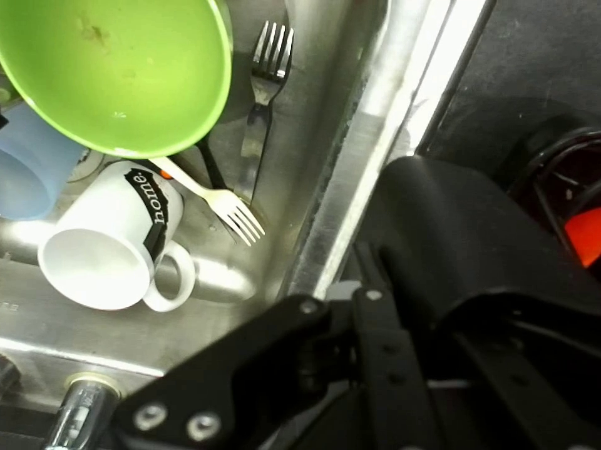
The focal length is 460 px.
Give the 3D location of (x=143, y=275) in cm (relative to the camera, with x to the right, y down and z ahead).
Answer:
(-12.5, 4.1, 36.6)

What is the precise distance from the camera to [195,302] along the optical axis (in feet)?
1.509

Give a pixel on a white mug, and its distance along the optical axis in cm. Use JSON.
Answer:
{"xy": [109, 250], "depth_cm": 36.3}

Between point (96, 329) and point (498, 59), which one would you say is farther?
point (96, 329)

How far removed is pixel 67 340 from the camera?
0.396 metres

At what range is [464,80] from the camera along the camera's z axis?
0.229 m

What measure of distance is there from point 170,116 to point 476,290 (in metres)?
0.266

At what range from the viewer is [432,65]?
8.75 inches

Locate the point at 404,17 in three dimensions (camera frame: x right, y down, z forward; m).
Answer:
(0.048, -0.095, 0.211)

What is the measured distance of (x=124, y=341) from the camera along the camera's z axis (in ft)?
1.338

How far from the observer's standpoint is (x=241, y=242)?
454mm

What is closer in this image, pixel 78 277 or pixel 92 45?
pixel 92 45

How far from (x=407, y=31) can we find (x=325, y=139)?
8.3 centimetres

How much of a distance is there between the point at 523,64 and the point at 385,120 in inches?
2.73

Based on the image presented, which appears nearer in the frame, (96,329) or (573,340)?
(573,340)

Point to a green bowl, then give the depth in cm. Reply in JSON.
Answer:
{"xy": [115, 75], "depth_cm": 33.1}

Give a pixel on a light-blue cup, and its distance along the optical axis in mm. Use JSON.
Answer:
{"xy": [9, 165], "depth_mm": 377}

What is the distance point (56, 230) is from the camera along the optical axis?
0.341 meters

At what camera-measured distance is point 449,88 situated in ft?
0.751

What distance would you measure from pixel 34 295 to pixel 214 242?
0.171 meters
